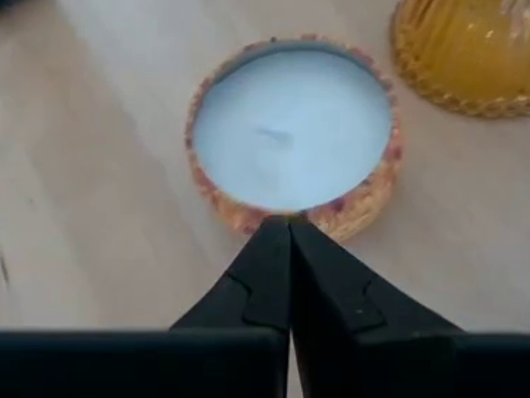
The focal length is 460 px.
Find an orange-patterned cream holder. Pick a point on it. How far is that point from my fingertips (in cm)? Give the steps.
Where the fingertips would meet: pixel (291, 237), depth ≈ 10.9 cm
Orange-patterned cream holder: pixel (294, 141), depth ≈ 12.7 cm
Ahead = object depth − fingertip depth = 12.7 − 10.9 = 1.8 cm
Right of the fingertips ≈ 0.3 cm
Down from the fingertips ≈ -2.3 cm
Distance = √(ahead² + right² + down²) = √(1.8² + 0.3² + (-2.3)²) = 2.9 cm
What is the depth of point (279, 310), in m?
0.065
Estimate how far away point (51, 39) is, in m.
0.436
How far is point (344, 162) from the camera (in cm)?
12.1
